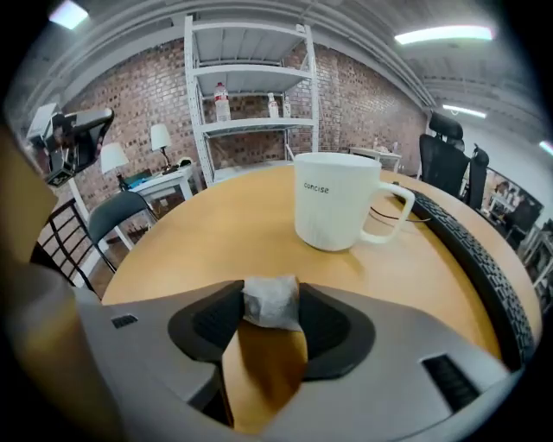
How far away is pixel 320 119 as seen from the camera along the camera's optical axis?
57.53 inches

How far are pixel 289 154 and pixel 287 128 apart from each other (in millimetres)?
331

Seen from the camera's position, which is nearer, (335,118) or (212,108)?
(212,108)

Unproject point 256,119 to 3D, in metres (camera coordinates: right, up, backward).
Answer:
(-0.139, 0.697, -0.768)

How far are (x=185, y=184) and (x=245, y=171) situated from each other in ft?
1.754

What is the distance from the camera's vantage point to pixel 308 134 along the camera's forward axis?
1529 mm

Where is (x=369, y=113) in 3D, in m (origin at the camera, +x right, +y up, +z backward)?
(1.592, 1.829, -1.577)

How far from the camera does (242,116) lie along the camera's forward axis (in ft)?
3.926

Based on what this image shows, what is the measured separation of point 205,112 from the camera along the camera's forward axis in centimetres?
102.7

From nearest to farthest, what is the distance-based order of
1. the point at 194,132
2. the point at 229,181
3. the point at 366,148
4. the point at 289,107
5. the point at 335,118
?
the point at 229,181, the point at 194,132, the point at 289,107, the point at 335,118, the point at 366,148

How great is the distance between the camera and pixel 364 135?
1.773 metres

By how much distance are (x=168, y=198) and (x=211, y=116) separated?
1.044m

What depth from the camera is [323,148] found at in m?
1.695

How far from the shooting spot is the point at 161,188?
2.314 feet

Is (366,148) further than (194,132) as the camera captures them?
Yes

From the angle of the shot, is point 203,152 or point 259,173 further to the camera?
point 203,152

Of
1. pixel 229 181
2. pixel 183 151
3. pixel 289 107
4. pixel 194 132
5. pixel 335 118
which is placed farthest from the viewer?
pixel 335 118

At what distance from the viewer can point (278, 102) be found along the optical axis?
1.218 meters

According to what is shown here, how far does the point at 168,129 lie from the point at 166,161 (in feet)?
2.221

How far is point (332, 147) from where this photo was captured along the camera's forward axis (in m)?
1.730

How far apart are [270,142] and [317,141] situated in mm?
652

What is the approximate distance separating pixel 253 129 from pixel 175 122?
0.867m

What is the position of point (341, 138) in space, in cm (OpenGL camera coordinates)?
(100.5, 125.8, -169.8)
